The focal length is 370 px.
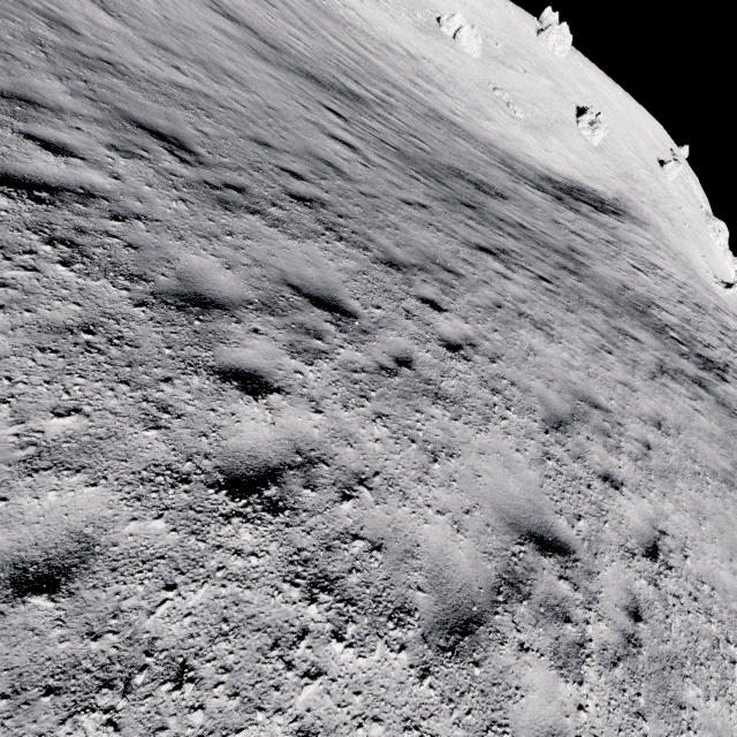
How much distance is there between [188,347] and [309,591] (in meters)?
2.47

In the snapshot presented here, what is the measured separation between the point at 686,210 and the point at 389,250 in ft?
310

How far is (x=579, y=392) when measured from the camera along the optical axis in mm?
7449

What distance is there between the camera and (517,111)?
161 feet

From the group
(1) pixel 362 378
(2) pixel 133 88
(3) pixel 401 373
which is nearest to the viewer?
(1) pixel 362 378

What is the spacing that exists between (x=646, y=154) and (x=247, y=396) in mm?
98462

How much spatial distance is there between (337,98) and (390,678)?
1818 cm

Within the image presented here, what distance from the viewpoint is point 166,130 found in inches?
251

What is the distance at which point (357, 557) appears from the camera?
3139 millimetres

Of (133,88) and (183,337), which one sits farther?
(133,88)

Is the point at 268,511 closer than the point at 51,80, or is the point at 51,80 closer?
the point at 268,511

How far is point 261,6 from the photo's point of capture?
64.4 ft

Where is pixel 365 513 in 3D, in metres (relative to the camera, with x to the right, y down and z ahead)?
(-0.03, 1.35, 3.44)

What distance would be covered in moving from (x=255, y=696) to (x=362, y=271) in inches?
218

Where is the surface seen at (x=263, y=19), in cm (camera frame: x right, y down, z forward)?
(-509, -1688, 1780)

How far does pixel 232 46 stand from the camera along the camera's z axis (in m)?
12.1

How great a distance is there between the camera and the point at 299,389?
13.1 ft

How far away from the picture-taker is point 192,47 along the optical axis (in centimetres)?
1012

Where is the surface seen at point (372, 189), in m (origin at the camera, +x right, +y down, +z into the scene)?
(0.10, -4.65, 9.57)

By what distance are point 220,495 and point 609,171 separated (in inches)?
2887

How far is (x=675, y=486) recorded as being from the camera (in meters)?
6.95

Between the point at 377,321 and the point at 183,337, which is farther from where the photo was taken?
the point at 377,321

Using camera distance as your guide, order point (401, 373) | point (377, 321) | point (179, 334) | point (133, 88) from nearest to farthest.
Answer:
point (179, 334) < point (401, 373) < point (377, 321) < point (133, 88)
